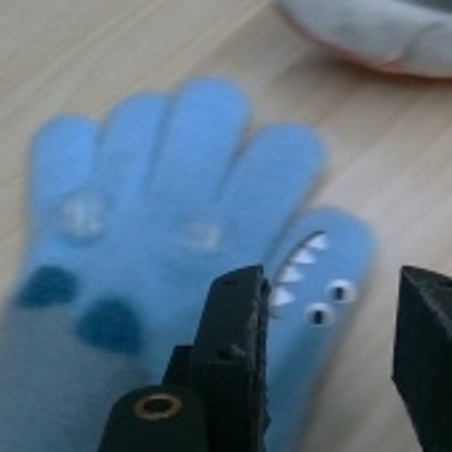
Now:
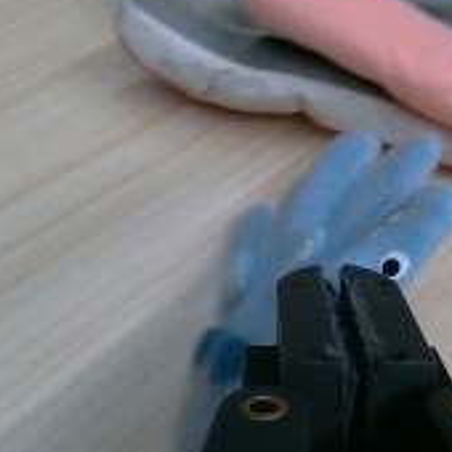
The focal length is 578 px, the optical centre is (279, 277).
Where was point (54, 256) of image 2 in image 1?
hidden
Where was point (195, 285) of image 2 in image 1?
hidden
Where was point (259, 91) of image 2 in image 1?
out of view
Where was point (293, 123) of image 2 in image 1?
out of view
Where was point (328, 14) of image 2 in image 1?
out of view
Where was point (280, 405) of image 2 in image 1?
on the gripper
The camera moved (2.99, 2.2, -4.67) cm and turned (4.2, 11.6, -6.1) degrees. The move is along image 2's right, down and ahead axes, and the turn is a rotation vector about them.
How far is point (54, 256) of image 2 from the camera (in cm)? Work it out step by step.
Match in image 1: hidden, so can't triangulate
Depth ≈ 17.2 cm
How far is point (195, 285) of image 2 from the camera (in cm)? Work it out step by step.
Match in image 1: hidden, so can't triangulate
Depth ≈ 17.7 cm
